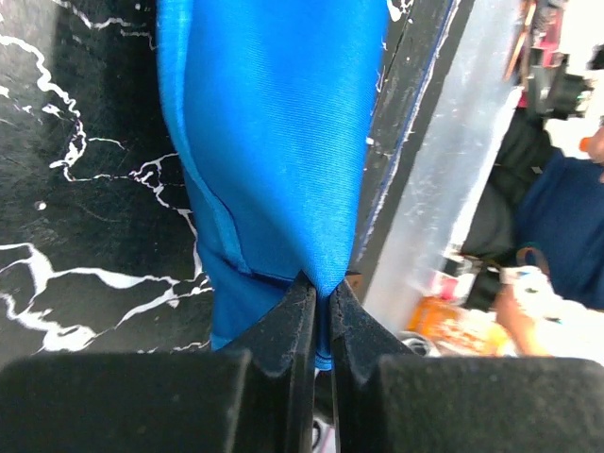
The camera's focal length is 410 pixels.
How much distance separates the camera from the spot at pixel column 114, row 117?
15.0 cm

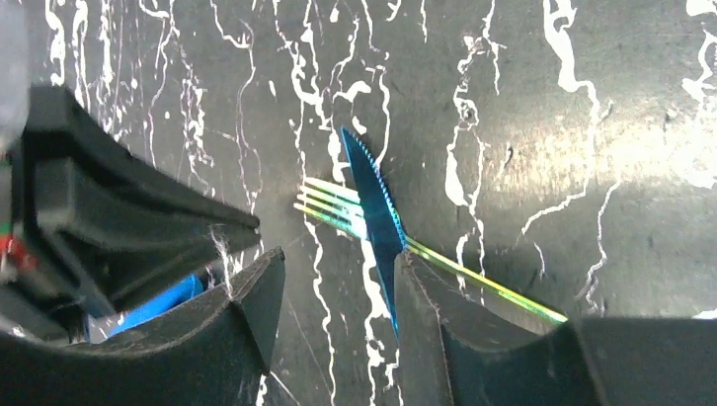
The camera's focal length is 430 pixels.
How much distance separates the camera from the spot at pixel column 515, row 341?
7.1 cm

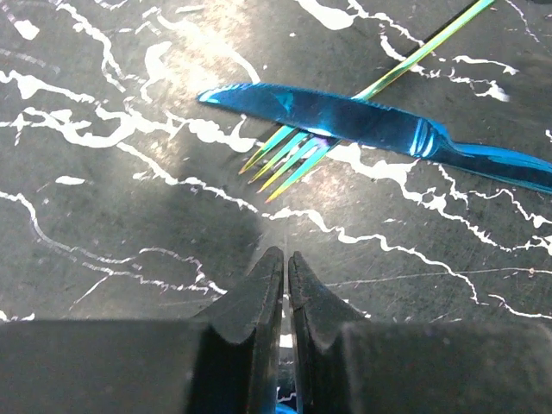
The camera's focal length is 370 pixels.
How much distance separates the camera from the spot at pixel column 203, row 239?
17.5 cm

